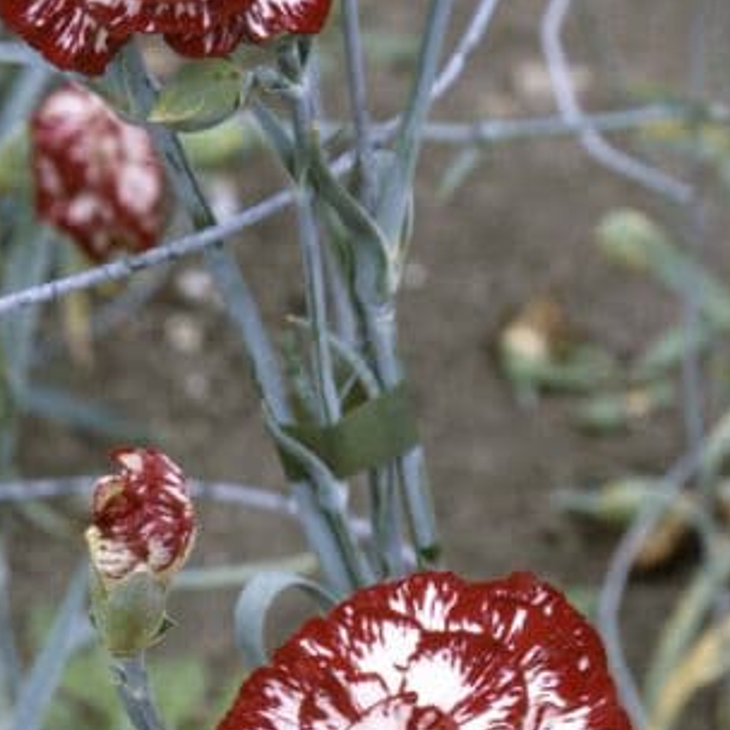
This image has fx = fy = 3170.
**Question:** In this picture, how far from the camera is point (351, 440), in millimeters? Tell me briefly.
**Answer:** The camera sees point (351, 440) at a depth of 439 millimetres.

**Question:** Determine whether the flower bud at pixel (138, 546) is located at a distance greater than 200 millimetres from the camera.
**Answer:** Yep.

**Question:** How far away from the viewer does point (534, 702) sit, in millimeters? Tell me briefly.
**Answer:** The camera sees point (534, 702) at a depth of 402 millimetres.

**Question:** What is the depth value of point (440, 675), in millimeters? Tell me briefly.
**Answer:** The camera is separated from point (440, 675) by 403 millimetres.

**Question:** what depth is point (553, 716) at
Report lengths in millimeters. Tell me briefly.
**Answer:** The scene depth at point (553, 716) is 402 millimetres.

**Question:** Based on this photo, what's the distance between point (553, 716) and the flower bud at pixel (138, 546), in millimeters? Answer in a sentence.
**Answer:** Measured in 3D, the distance from point (553, 716) to the flower bud at pixel (138, 546) is 57 millimetres.

